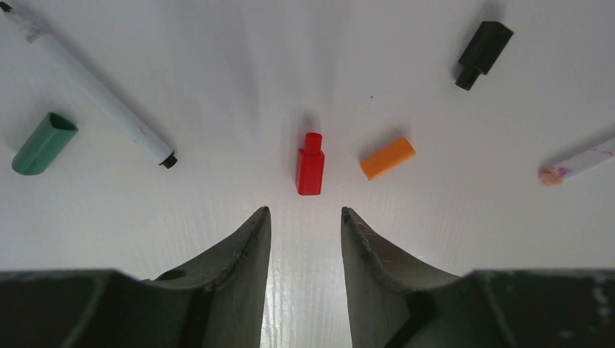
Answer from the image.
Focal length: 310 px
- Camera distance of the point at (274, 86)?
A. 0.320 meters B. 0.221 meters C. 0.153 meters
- C
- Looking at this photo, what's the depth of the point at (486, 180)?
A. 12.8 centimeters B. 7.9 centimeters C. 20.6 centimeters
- C
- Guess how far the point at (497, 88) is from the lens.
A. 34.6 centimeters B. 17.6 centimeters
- B
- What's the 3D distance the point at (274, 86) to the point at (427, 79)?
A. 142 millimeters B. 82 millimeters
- B
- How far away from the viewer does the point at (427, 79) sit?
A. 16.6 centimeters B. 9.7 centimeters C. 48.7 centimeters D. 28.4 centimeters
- A
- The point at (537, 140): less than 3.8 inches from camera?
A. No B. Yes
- A
